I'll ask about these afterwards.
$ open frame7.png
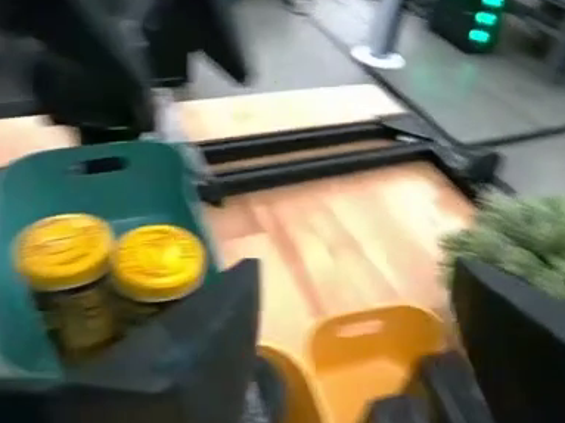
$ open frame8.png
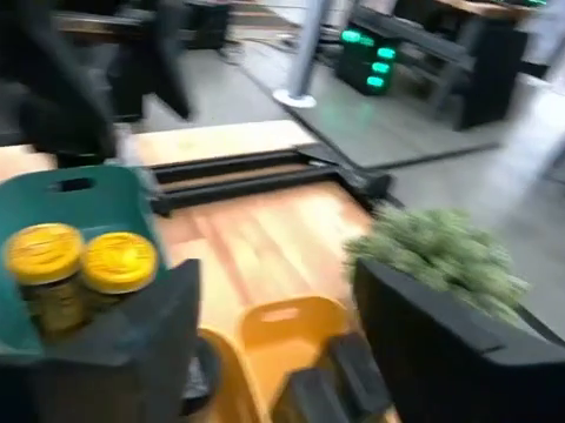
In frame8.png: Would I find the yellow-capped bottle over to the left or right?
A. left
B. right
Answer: A.
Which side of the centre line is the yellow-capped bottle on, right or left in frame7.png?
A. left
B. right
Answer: A.
